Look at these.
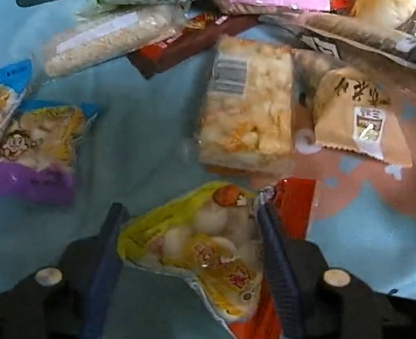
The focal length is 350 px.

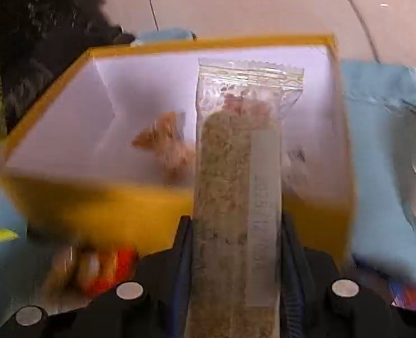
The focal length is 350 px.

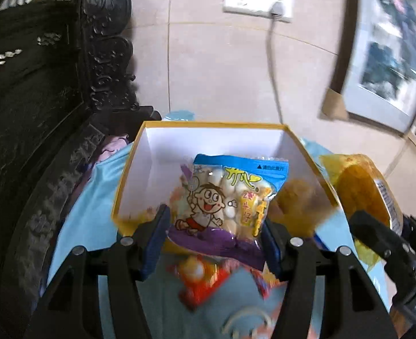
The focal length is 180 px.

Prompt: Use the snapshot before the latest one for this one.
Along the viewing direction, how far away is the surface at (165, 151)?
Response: ~16.2 in

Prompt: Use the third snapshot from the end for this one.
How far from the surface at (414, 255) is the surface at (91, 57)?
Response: ~9.0 in

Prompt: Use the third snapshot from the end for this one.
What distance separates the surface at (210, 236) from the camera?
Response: ~4.3 in

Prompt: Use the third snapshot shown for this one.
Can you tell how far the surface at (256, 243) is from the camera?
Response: ~3.7 in

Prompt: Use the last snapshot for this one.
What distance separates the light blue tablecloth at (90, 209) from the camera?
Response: ~12.1 in

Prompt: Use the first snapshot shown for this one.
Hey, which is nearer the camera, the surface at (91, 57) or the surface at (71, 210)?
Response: The surface at (71, 210)

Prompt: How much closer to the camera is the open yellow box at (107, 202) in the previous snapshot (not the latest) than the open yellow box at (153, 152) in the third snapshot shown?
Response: 5.8 in

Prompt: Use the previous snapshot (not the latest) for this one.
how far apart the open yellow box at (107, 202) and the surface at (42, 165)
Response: ~6.5 in

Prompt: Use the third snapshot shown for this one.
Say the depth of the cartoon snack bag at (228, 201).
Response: ~4.1 in

